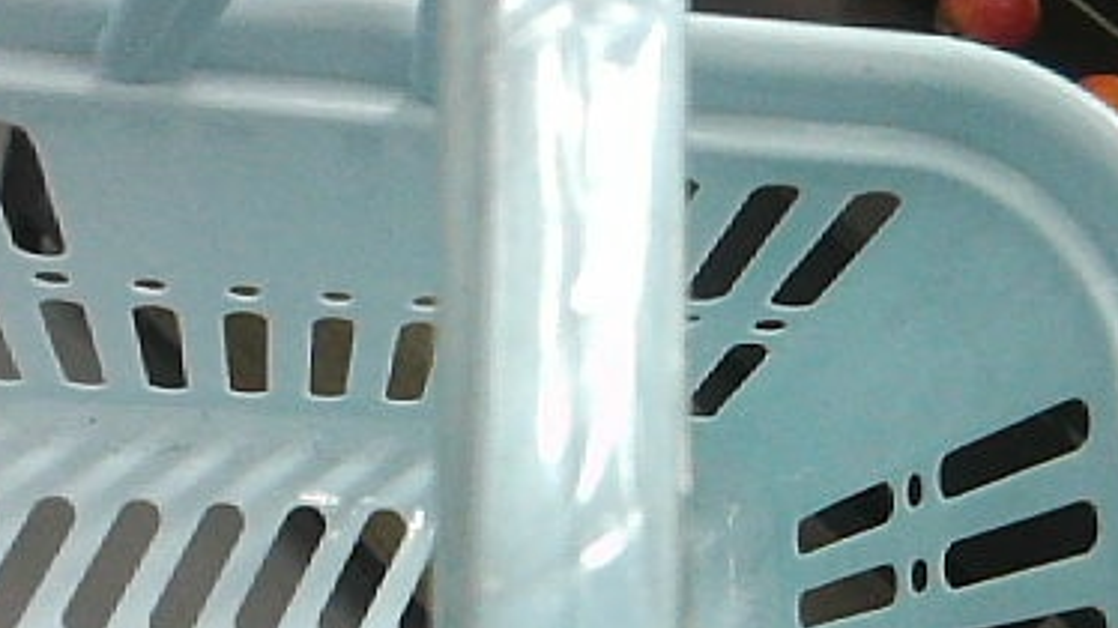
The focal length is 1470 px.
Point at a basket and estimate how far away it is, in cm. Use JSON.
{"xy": [31, 527], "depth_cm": 32.1}
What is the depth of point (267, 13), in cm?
19.4
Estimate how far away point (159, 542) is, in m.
0.326
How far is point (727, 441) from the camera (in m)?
0.329
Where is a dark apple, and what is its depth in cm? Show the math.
Pixel: (987, 4)
Edges: (940, 1), (1038, 1)
Span in pixels = 1038 - 940 = 98 px
Actual span ≈ 8.9 cm
Depth = focal length * actual span / span in pixels = 1470 * 8.9 / 98 = 133.5 cm
